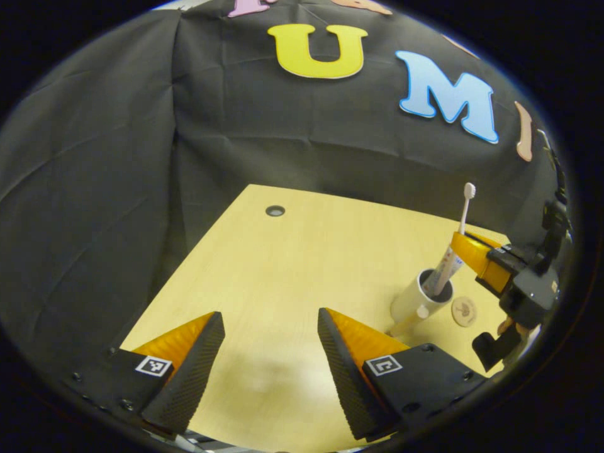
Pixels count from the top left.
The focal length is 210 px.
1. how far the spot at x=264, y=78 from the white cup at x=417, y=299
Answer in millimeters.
roughly 864 millimeters
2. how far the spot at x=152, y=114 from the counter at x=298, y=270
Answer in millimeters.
roughly 817 millimeters
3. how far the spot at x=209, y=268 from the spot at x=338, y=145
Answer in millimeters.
roughly 620 millimeters
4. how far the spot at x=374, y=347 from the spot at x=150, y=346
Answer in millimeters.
roughly 128 millimeters
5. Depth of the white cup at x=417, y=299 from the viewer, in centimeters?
roughly 27.3 centimeters
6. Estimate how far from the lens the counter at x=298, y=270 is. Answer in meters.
roughly 0.415 meters
